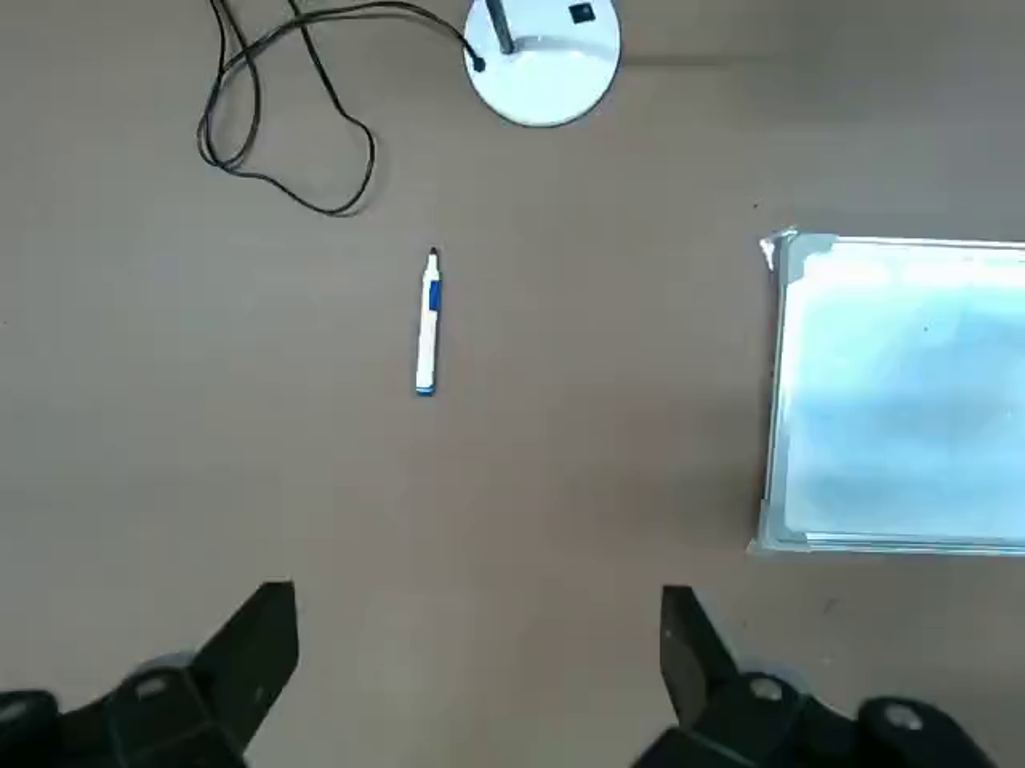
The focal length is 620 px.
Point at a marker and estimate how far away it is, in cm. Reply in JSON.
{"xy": [433, 279], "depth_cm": 57.2}
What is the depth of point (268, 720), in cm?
61.8
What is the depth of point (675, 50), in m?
0.553
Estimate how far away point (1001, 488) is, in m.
0.587
